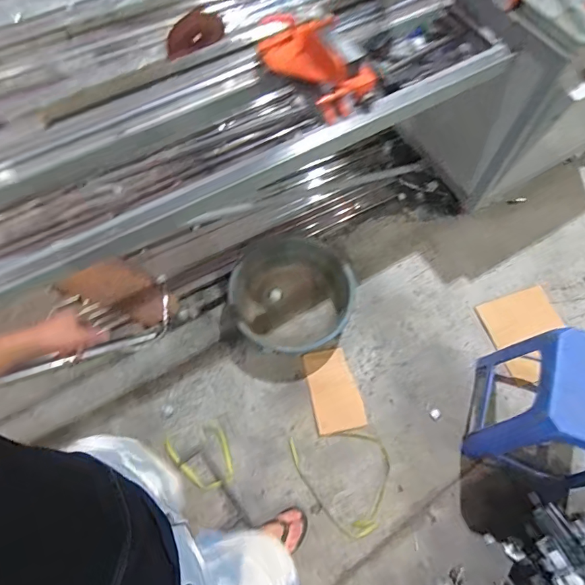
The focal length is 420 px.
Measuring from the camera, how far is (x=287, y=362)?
137.4 cm

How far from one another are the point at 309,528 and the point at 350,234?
39.13 inches

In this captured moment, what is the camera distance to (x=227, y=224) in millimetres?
1564

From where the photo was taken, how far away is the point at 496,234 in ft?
5.350

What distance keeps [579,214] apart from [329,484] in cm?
143.8

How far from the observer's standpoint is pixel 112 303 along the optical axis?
4.847ft

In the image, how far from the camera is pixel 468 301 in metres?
1.483

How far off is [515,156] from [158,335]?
130.5cm

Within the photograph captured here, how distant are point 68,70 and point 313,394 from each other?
5.620ft

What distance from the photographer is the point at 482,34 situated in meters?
1.127

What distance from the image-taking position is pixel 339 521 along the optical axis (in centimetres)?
119.1

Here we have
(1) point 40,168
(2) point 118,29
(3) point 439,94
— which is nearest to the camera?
(1) point 40,168

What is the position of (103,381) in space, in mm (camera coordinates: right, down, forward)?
(-627, 296, 1390)

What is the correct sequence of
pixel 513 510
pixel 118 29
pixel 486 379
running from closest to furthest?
pixel 513 510, pixel 486 379, pixel 118 29

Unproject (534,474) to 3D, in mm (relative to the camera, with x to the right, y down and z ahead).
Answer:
(674, 507, 1166)

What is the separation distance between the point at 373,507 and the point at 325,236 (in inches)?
36.06

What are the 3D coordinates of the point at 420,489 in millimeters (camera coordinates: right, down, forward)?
(372, 570, 1213)

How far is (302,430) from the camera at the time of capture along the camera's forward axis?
129.7 cm

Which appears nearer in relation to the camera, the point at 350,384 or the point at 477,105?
the point at 350,384

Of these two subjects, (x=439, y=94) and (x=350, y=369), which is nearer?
(x=439, y=94)

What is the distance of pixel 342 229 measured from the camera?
159.5 cm

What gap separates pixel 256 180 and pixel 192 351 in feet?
2.311
